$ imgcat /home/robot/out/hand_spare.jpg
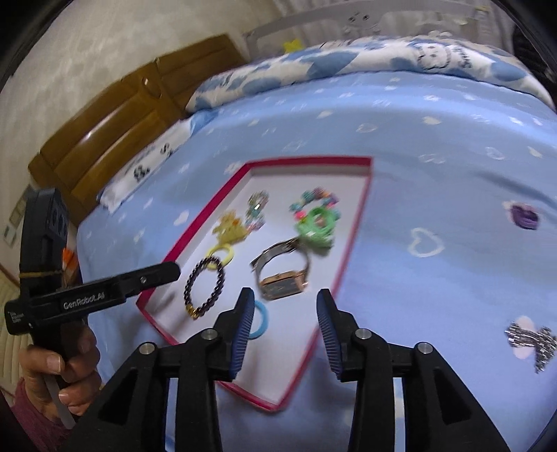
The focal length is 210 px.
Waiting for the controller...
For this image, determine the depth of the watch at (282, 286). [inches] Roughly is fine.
7 inches

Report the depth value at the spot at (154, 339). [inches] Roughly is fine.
8 inches

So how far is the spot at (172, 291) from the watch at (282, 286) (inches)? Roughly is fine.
6 inches

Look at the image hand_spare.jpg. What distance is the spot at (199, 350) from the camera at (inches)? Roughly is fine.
3 inches

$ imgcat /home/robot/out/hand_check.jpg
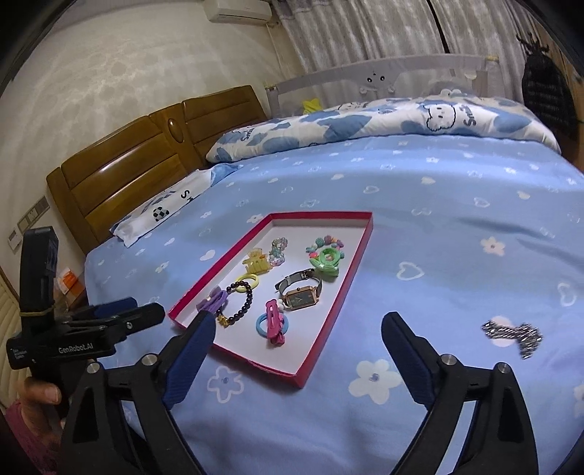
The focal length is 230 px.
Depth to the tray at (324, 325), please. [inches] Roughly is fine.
8 inches

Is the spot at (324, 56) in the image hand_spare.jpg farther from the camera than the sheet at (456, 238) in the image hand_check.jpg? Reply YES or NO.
YES

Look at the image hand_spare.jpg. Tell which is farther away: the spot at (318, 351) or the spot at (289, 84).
the spot at (289, 84)

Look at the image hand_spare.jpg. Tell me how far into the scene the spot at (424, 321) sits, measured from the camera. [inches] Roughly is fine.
5 inches

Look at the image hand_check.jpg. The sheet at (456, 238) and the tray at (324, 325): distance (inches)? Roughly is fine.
9 inches

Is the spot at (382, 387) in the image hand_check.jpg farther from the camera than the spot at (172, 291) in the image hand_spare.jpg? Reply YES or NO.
NO

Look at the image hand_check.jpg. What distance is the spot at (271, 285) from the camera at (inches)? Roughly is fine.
12 inches

